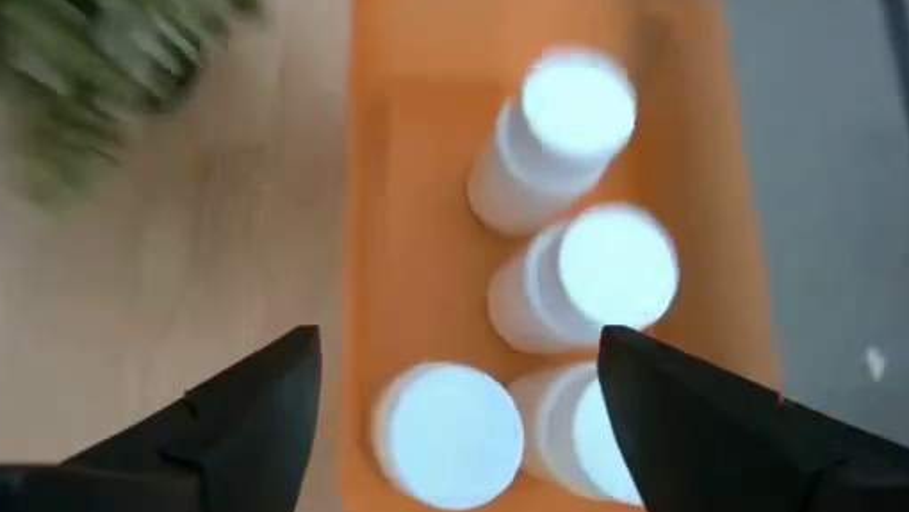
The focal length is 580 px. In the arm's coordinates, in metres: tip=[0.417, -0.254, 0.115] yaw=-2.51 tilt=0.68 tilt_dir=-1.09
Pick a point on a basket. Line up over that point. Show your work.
Basket: pixel (403, 193)
Going straight down, the gripper lands at: (423, 374)
Gap right in the picture ≈ 0.003 m
Gap up in the picture ≈ 0.080 m
Picture right, in the arm's axes = (cos(yaw), sin(yaw)) = (cos(-2.51), sin(-2.51)) = (-0.807, -0.590)
Picture up, in the arm's axes = (-sin(yaw), cos(yaw)) = (0.590, -0.807)
Move = gap right × picture right + gap up × picture up = 0.003 × (-0.807, -0.590) + 0.080 × (0.590, -0.807) = (0.045, -0.066) m
Target = tip + move = (0.417, -0.254) + (0.045, -0.066) = (0.462, -0.320) m
Length of the move = √(0.045² + (-0.066)²) = 0.080 m
Lined up before moving (within 0.02 m)? 0.080 ≥ 0.02, so no
